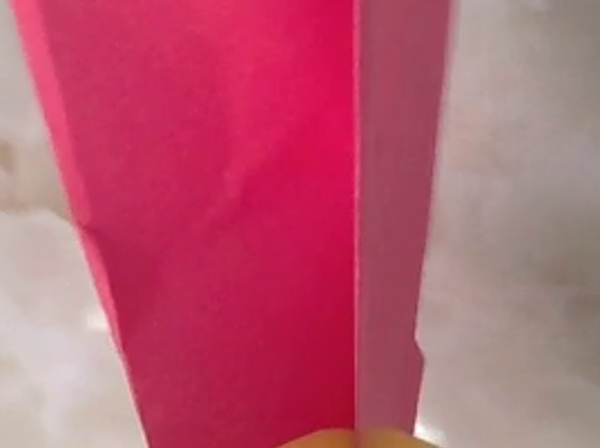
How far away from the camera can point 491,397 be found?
0.201 metres

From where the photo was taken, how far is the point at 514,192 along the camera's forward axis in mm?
211

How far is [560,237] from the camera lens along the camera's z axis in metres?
0.205

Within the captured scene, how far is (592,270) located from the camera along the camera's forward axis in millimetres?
201

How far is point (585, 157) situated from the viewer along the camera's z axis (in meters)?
0.207

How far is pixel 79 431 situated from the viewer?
23.1 centimetres

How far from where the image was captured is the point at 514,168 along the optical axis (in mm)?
212

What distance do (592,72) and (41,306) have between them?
0.515 ft

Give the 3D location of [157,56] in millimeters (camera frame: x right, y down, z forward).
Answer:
(-15, -18, 92)

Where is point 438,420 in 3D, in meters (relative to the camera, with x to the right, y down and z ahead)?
(0.032, 0.045, 0.204)

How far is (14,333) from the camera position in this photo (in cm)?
24.3

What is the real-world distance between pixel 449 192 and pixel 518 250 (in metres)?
0.022

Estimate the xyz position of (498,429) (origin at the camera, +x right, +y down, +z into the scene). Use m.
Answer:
(0.045, 0.046, 0.199)

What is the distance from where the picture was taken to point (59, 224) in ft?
0.811
